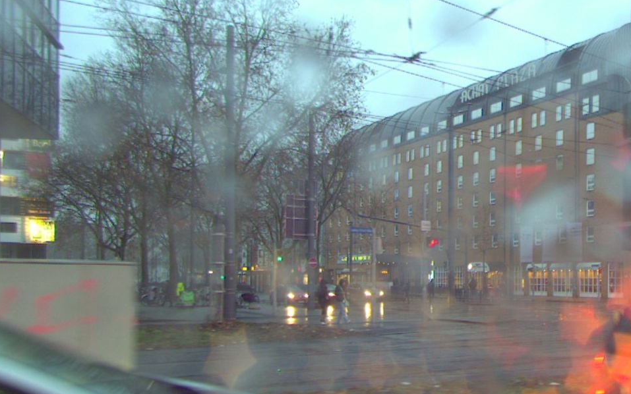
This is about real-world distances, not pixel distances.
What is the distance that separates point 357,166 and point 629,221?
2289 inches

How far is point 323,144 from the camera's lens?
4265cm

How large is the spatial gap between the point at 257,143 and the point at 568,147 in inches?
1850

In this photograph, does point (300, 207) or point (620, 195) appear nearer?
point (620, 195)

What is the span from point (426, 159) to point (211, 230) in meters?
7.53

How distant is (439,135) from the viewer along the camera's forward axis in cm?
2207

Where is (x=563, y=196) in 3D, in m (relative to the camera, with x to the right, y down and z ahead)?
(28.47, -0.20, 72.17)

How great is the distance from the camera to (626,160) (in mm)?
6999

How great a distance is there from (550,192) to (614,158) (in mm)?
70966

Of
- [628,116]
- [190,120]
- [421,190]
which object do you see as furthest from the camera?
[190,120]

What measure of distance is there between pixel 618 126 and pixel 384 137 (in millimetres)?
15163

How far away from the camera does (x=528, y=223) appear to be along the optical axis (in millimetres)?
71106

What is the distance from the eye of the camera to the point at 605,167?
23.3ft

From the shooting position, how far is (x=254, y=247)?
126ft

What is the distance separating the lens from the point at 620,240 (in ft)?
22.8

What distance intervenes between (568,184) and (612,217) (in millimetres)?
69028

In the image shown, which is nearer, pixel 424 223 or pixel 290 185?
pixel 424 223

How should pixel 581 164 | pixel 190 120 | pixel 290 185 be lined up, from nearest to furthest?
pixel 190 120 → pixel 290 185 → pixel 581 164

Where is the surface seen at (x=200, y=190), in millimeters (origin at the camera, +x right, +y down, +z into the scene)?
(-6212, -257, 37162)

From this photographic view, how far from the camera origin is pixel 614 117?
7.07m

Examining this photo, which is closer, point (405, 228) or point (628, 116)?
point (628, 116)

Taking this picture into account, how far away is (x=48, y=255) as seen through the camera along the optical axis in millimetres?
4638

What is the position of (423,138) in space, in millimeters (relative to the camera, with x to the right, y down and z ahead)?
(3688, -1877, 21917)
